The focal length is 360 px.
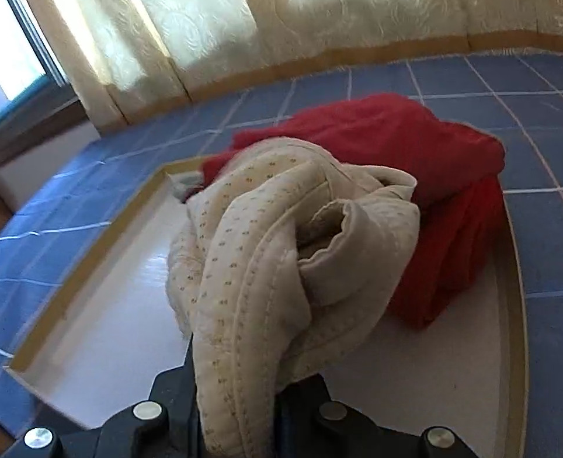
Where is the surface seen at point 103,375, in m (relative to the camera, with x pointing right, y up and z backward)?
(-0.115, -0.097, -0.202)

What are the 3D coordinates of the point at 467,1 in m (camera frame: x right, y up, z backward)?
(0.268, 0.314, -0.376)

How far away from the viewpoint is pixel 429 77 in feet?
1.33

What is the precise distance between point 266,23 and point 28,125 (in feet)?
2.54

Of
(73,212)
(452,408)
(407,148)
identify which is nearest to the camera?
(452,408)

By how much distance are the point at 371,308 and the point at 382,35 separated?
50.0cm

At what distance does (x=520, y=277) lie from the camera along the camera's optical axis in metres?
0.14

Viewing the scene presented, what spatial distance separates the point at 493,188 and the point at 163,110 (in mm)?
623

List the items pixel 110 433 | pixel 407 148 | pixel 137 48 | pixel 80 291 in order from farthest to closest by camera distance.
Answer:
pixel 137 48 → pixel 80 291 → pixel 407 148 → pixel 110 433

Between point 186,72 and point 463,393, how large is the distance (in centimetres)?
61.4

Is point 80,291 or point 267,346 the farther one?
point 80,291

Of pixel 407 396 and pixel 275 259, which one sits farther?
pixel 407 396

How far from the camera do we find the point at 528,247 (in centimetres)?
18.2

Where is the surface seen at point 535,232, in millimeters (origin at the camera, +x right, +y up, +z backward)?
(163, 0, -187)

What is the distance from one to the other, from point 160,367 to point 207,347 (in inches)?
5.87

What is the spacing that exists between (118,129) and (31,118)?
39.2cm

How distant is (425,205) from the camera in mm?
168

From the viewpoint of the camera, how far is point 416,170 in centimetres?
16.1

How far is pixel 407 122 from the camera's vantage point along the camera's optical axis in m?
0.17

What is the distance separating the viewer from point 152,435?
6.5 centimetres

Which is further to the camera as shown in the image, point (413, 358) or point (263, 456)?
point (413, 358)

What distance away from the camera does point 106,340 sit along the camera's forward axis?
0.741 feet

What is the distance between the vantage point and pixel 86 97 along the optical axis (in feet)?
2.14
